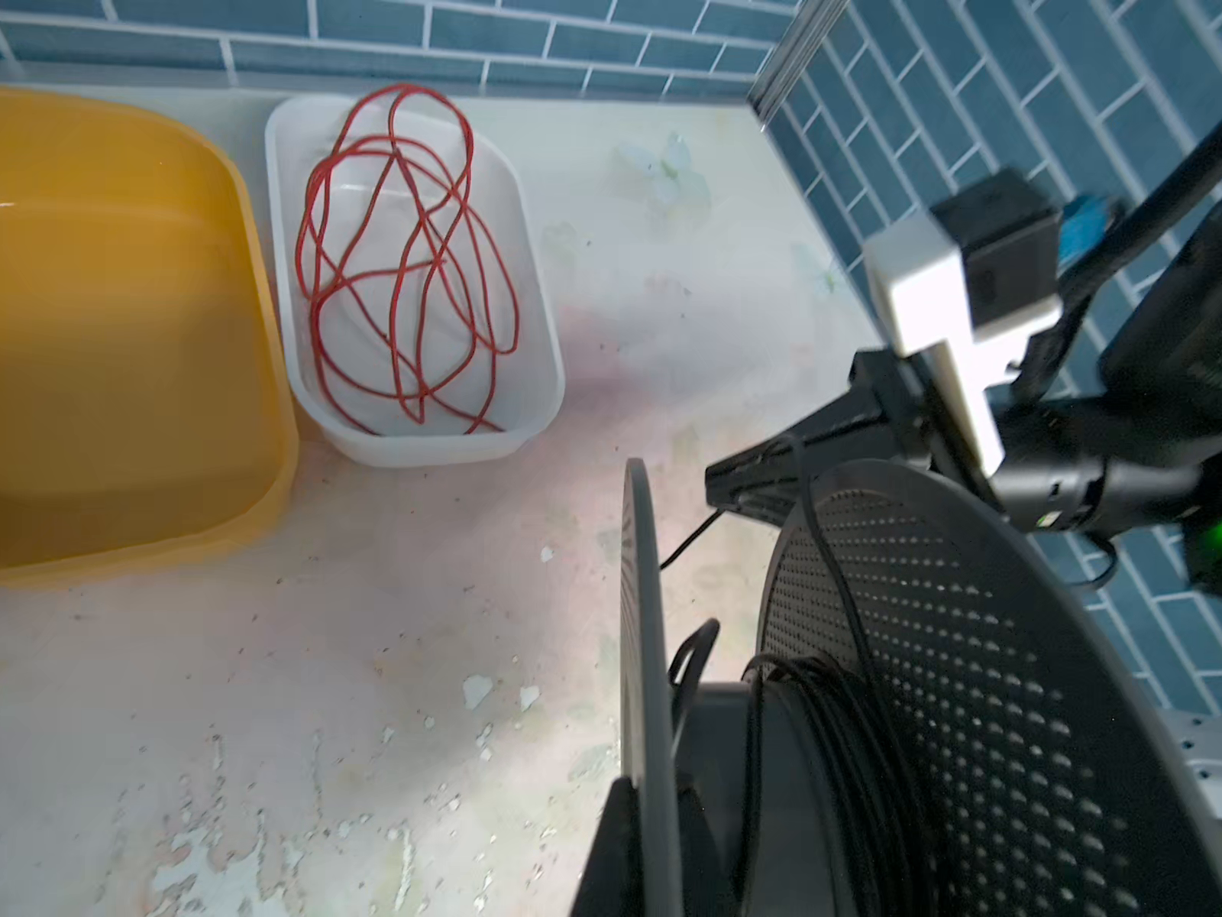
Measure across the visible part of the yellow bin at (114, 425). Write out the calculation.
Real size ≈ 24.9 cm
Opposite edges: (115, 105), (115, 571)
Size in the image = 571 - 105 = 466 px
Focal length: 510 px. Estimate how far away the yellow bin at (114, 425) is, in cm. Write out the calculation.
Distance = focal length * real size / size in the image = 510 * 24.9 / 466 = 27.3 cm
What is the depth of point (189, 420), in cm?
31.2
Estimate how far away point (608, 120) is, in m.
0.57
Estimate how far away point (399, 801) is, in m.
0.30
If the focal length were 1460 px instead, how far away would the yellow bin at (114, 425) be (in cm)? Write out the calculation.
Distance = focal length * real size / size in the image = 1460 * 24.9 / 466 = 78.0 cm
